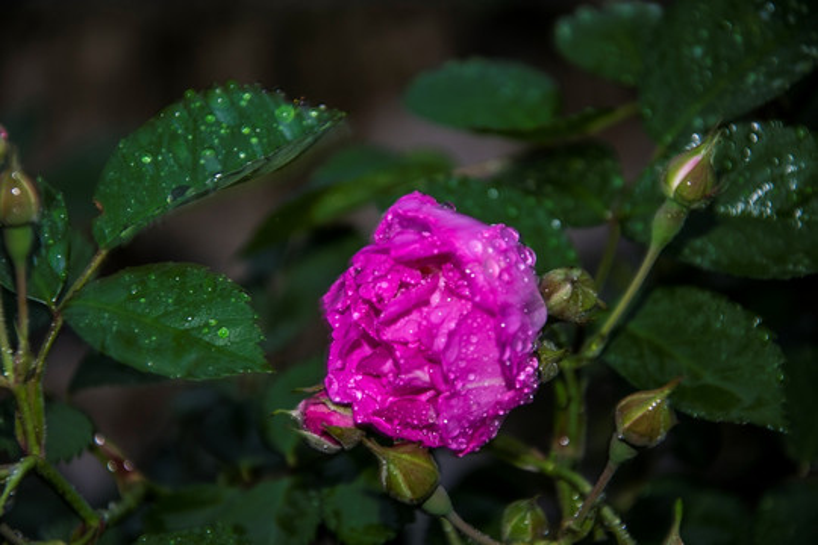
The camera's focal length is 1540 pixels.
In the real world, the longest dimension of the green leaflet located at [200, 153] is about 2.2 inches.
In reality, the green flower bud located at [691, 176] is 0.4 inches wide.
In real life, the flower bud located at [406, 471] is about 0.7 inches long.
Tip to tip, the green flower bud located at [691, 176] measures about 0.6 inches.
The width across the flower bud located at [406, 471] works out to 0.5 inches.
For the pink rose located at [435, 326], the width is 1.9 inches.
